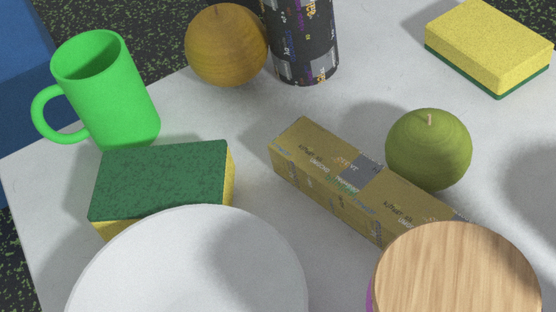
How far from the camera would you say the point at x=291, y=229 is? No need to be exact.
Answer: 19 inches
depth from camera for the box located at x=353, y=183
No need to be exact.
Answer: 18 inches
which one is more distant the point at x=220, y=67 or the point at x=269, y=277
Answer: the point at x=220, y=67
